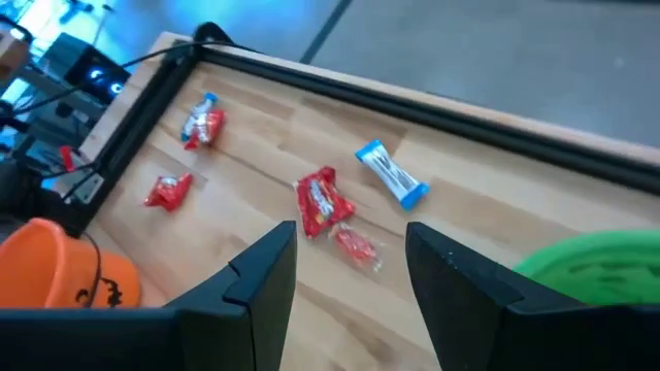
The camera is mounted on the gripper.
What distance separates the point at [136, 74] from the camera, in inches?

roughly 28.4 in

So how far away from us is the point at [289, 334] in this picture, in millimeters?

roughly 367 mm

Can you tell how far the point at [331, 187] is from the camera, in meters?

roughly 0.397 m

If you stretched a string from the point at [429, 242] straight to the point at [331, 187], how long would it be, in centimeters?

roughly 30.8 cm

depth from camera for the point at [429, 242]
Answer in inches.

roughly 3.5 in

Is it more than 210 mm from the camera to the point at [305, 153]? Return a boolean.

true

